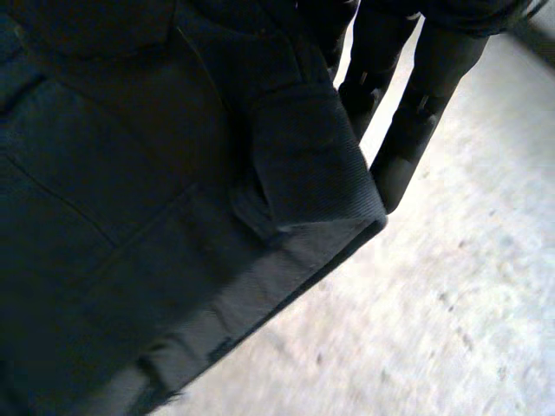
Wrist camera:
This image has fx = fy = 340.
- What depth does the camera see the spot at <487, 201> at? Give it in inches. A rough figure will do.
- 29 in.
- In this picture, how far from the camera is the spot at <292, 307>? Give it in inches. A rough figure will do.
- 21 in.
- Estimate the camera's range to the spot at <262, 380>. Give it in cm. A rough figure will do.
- 48 cm.
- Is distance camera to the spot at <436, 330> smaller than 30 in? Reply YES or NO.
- YES.
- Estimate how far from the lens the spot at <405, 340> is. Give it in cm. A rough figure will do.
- 56 cm.
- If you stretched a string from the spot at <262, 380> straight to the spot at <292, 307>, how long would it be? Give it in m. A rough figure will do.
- 0.11 m.
